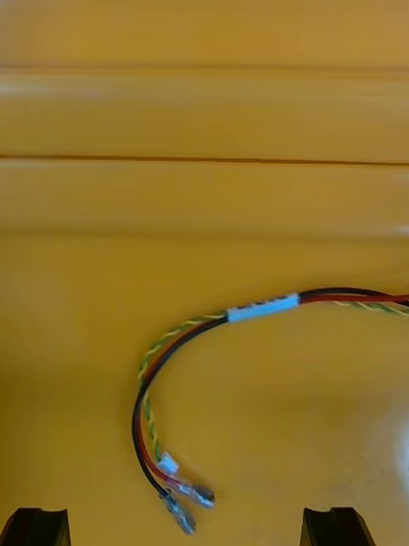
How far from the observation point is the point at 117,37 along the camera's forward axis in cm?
15.2

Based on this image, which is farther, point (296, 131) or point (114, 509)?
point (114, 509)

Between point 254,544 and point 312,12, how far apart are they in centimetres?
19.7

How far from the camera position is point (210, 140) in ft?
0.328

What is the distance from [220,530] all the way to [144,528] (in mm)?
31

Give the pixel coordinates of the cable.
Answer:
[265, 308]

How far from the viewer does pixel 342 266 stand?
175 millimetres

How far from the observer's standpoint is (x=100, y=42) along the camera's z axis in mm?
153

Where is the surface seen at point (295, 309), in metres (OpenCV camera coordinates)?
(0.031, 0.013, 0.180)

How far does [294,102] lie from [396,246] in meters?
0.090

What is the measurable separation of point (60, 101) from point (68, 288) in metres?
0.091

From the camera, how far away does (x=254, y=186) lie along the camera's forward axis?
4.00 inches

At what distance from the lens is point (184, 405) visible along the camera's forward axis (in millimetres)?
192

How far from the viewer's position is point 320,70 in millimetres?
155

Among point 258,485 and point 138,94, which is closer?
point 138,94

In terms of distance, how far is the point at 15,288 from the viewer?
17.9 cm

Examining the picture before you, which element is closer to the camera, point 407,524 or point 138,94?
point 138,94

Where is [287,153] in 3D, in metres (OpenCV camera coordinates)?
(0.016, -0.023, 0.101)
